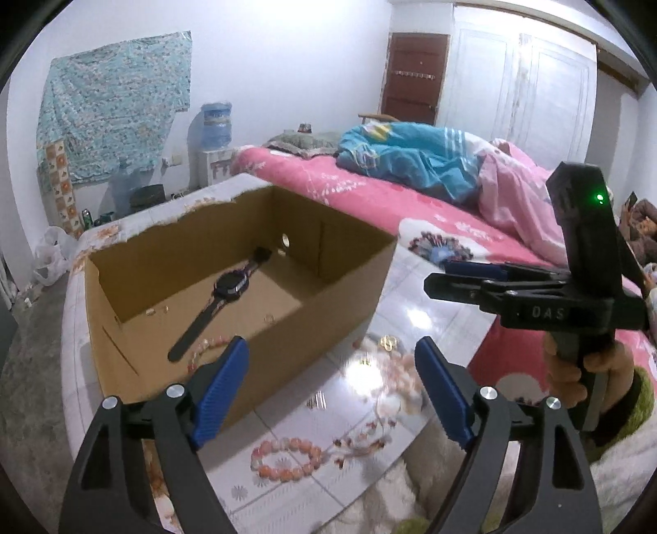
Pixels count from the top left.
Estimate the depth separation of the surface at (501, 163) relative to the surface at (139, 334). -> About 30.2 centimeters.
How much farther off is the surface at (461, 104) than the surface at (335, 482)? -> About 173.6 centimeters.
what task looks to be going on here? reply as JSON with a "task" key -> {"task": "sorting jewellery and accessories with a cardboard box"}
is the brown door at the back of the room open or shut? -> The brown door looks shut.
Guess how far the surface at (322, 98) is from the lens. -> About 211.0 centimeters.
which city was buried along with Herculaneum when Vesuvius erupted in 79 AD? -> Pompeii
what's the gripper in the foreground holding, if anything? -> nothing, its jaws are empty
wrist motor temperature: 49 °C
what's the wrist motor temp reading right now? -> 49 °C
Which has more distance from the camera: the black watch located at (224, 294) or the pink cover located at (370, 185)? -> The pink cover.
